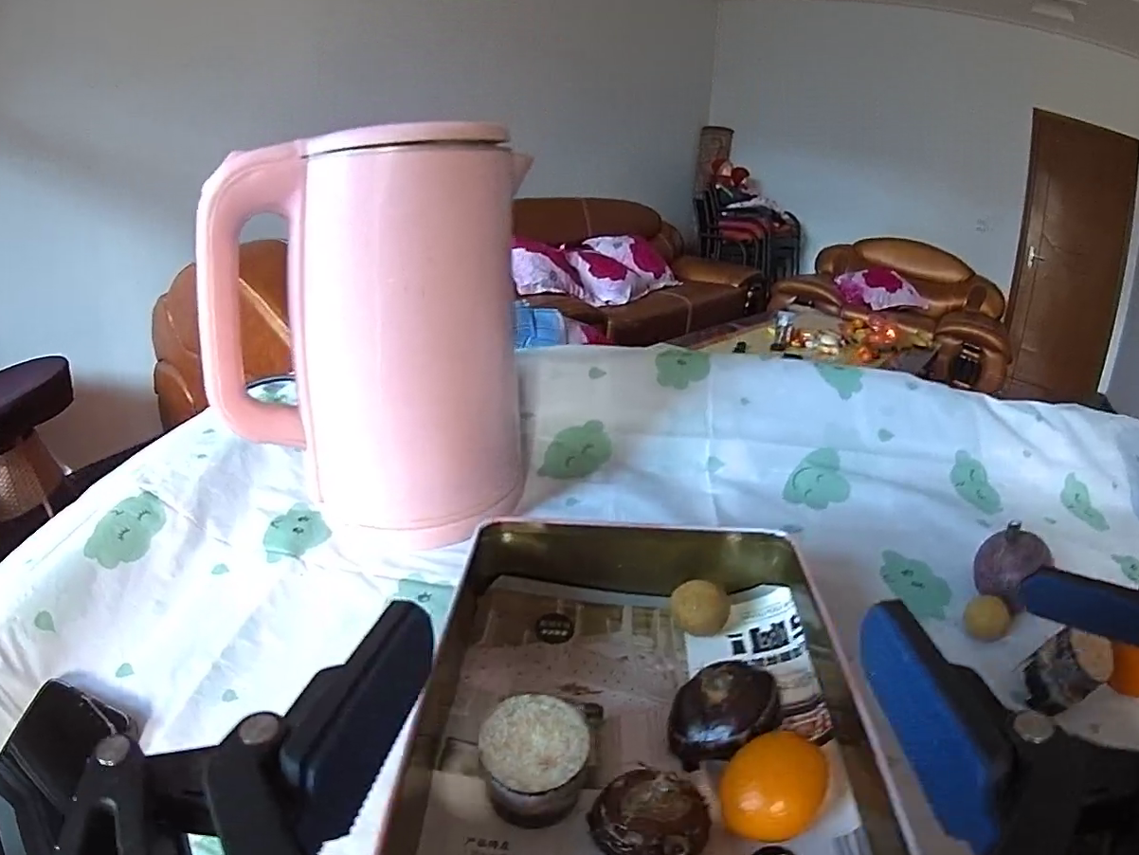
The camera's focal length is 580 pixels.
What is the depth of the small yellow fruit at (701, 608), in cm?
27.1
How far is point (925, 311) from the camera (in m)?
3.267
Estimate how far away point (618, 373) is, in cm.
45.1
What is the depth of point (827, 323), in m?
2.378
